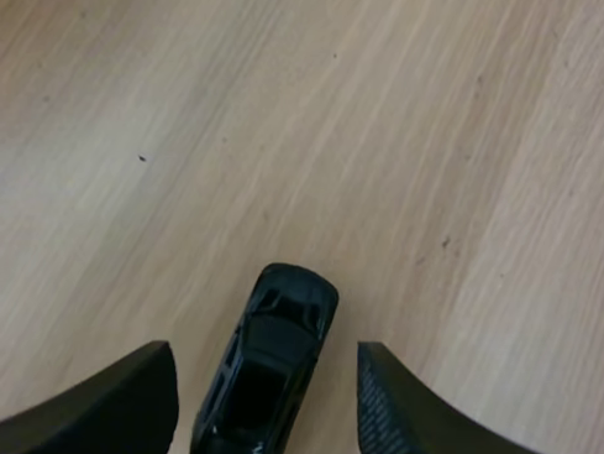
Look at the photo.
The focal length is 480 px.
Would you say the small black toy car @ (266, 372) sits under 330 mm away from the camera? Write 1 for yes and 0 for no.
1
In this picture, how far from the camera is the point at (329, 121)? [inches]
The camera is 7.1 in from the point at (329, 121).
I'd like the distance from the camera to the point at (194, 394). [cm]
I'd estimate 16.0 cm.
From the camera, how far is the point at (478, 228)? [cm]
Looks like 17.2 cm.
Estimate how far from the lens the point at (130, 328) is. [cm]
That's 16.3 cm.
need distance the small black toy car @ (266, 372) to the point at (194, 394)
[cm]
They're about 3.4 cm apart.
